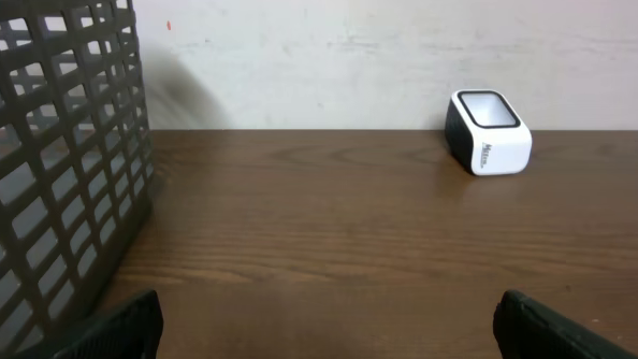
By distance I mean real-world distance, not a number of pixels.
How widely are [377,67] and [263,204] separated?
0.304 m

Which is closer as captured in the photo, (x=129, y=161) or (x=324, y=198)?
(x=129, y=161)

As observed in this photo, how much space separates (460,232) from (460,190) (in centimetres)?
8.8

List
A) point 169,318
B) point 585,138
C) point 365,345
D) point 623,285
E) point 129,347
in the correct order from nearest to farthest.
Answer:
1. point 129,347
2. point 365,345
3. point 169,318
4. point 623,285
5. point 585,138

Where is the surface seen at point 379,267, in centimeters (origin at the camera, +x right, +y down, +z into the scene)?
(5.9, 8.5, 33.5)

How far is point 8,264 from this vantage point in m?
0.185

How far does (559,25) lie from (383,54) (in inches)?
11.00

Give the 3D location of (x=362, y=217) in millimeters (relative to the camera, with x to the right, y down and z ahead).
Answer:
(51, 44, 402)

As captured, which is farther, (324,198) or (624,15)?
(624,15)

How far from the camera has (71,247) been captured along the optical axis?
245mm

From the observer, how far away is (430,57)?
56.1 centimetres

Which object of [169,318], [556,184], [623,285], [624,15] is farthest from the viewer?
[624,15]

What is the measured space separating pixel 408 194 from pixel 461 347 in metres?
0.214

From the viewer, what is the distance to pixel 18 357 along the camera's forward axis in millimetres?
61

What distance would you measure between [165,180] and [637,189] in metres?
0.637

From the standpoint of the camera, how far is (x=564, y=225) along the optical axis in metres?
0.391

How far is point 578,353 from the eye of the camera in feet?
0.205

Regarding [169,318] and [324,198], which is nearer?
[169,318]

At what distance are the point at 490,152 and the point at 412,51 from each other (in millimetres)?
209

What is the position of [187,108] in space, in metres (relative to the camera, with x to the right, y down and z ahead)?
(-0.221, -0.120, 0.596)

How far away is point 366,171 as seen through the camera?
1.620 feet

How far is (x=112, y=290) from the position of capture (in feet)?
1.018

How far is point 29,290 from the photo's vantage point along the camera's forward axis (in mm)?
204
